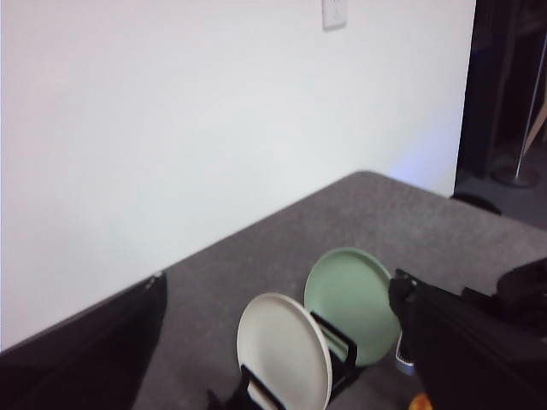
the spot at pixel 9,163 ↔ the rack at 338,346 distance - 660 millimetres.
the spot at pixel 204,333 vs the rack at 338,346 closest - The rack at 338,346.
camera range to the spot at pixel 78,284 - 848 millimetres.
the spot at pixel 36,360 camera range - 77 millimetres.
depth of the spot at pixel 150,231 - 909 millimetres.
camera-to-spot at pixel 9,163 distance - 687 millimetres.
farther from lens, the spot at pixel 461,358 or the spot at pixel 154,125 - The spot at pixel 154,125.
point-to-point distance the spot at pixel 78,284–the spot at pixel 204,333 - 307 millimetres.
